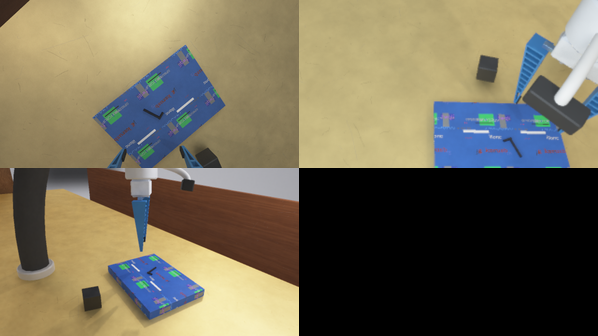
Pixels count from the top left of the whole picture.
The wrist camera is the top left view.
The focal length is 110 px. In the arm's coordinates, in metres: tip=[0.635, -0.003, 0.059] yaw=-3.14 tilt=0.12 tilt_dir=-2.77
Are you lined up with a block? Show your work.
Block: at (209, 162)
Where the gripper would land: (148, 126)
Error right in the picture ≈ 0.120 m
Error up in the picture ≈ -0.081 m
Picture right, in the arm's axes = (cos(yaw), sin(yaw)) = (cos(-3.14), sin(-3.14)) = (-1.000, -0.002)
Picture up, in the arm's axes = (-sin(yaw), cos(yaw)) = (0.002, -1.000)
Move = error right × picture right + error up × picture up = 0.120 × (-1.000, -0.002) + (-0.081) × (0.002, -1.000) = (-0.120, 0.081) m
Target = tip + move = (0.635, -0.003) + (-0.120, 0.081) = (0.515, 0.078) m
Distance to move = √((-0.120)² + 0.081²) = 0.145 m
Lined up (within 0.02 m)? 0.145 ≥ 0.02, so no
